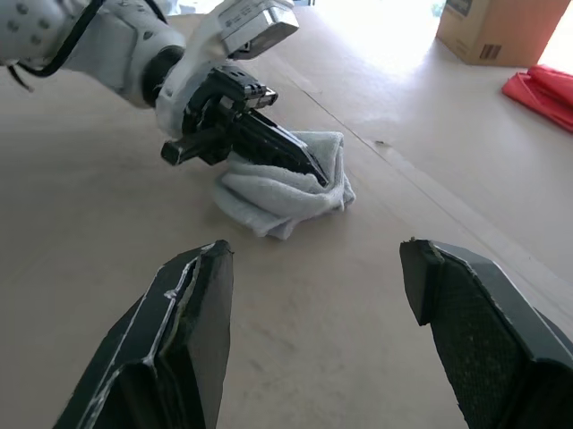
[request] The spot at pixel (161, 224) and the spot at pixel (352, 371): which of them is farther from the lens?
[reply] spot at pixel (161, 224)
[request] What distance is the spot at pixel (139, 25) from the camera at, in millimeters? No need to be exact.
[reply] 229
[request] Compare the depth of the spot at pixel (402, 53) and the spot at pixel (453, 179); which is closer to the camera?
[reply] spot at pixel (453, 179)
